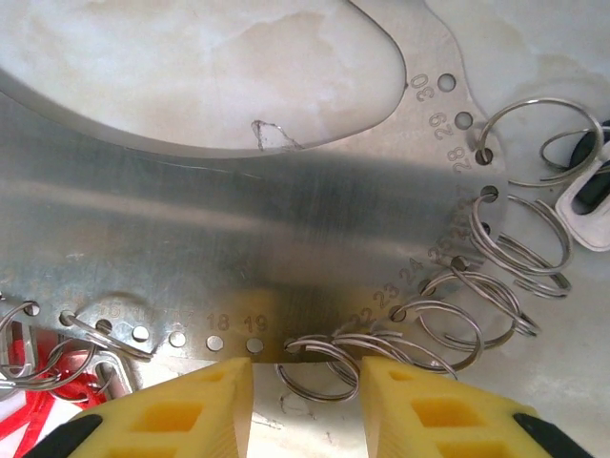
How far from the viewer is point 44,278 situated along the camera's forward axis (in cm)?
10.3

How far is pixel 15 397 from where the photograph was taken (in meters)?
0.11

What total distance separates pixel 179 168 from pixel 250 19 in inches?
1.58

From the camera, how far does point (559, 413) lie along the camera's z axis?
0.328 ft

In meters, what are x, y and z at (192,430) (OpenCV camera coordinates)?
(-0.018, 0.032, 0.060)

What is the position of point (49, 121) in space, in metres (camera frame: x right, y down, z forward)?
(-0.067, -0.029, 0.096)

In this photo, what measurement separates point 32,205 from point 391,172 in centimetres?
9.5

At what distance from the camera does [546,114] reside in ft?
0.29

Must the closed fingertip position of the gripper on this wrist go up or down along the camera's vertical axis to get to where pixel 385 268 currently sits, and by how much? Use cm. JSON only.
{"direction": "up", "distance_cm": 2.6}

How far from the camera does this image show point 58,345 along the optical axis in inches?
4.11

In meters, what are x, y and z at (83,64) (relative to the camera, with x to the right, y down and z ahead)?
(-0.056, -0.042, 0.093)

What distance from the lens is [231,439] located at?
72 mm

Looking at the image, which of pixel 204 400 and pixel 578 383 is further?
pixel 578 383

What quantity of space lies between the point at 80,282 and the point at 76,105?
0.155ft

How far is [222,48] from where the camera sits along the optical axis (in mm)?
91

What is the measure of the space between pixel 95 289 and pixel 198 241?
1.29 inches

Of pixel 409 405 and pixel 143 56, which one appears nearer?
pixel 409 405

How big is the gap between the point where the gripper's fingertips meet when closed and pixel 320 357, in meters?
0.009

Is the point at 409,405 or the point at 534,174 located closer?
the point at 409,405

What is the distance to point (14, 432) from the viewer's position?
0.359 ft

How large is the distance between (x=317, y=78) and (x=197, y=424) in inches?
3.06

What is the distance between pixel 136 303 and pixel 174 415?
41 mm

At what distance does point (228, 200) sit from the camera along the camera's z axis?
97 millimetres

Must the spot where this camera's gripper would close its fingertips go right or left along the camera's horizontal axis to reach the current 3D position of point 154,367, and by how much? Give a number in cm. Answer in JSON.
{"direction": "left", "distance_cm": 4.3}

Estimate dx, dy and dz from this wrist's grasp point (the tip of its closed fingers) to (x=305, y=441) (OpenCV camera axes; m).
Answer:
(-0.001, 0.024, 0.013)
